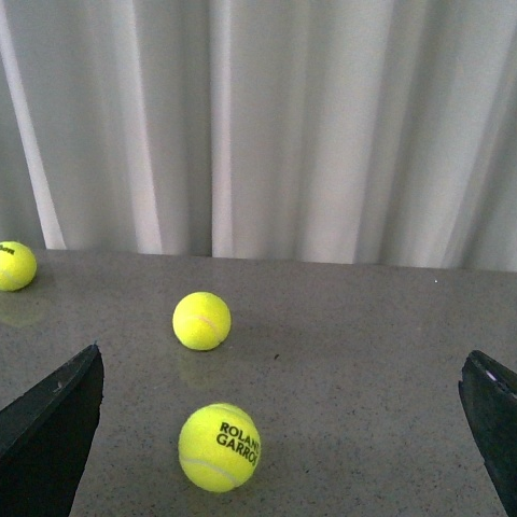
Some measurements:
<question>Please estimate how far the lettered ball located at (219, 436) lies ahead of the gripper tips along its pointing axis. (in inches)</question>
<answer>5.7 in.</answer>
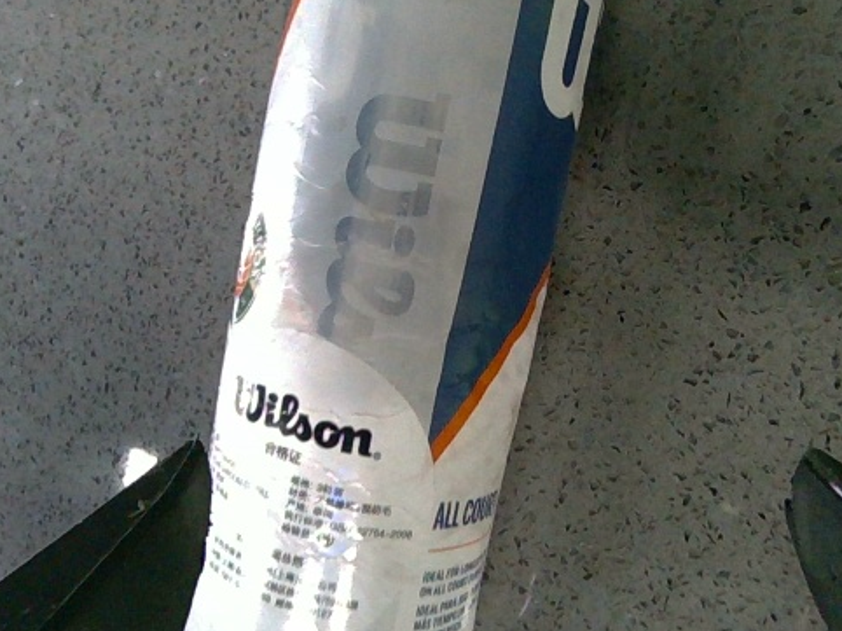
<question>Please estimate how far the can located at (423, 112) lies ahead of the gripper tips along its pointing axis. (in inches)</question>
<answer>2.3 in.</answer>
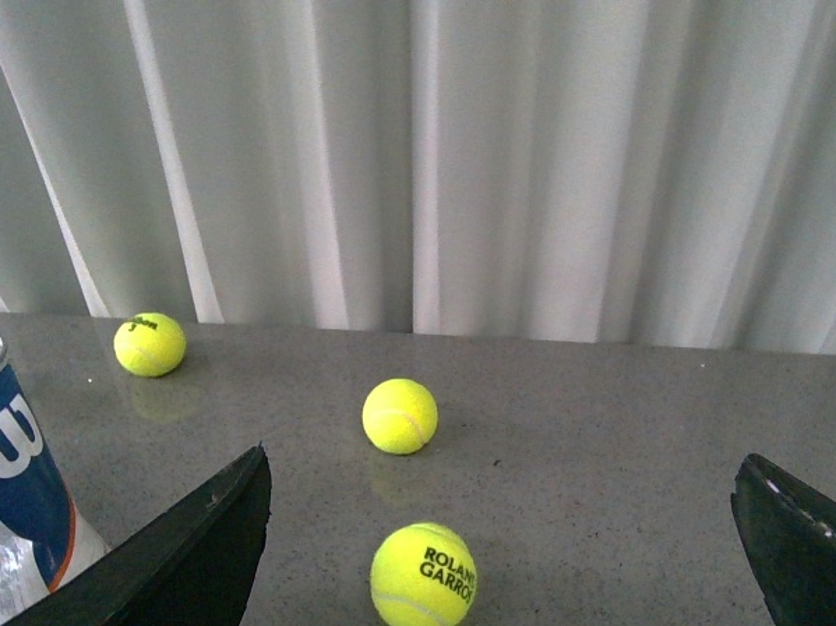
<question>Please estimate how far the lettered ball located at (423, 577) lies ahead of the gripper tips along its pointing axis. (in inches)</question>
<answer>5.5 in.</answer>
